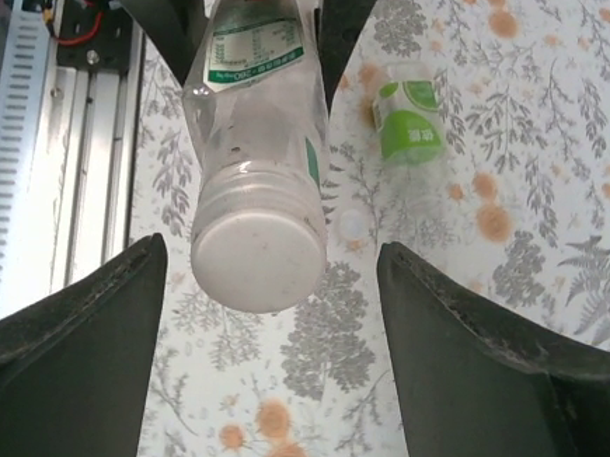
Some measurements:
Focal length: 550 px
In this view, are the fingertips located to the left of the squat green bottle located at (x=408, y=118)? Write 1 for yes and 0 for no. -> 1
To bring the squat green bottle located at (x=408, y=118) over to the small white cap located at (x=348, y=223), does the robot need to move it down or up in the image? -> down
Which side of the frame must the small white cap located at (x=348, y=223) be shifted toward so it is in line with the gripper? -> left
